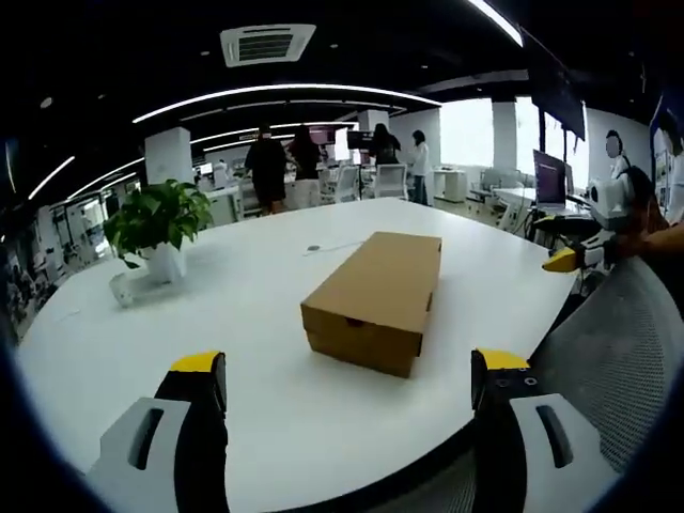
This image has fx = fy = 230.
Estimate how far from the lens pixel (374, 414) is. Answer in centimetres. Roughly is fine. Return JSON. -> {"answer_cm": 22}
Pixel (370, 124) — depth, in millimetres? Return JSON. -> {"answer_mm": 6077}
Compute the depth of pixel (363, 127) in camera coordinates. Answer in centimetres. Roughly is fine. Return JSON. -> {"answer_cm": 626}
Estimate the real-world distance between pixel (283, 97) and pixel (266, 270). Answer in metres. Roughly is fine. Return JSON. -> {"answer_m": 5.51}
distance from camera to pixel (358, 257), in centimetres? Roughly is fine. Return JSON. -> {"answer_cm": 40}
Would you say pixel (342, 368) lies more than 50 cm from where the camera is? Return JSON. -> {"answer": false}
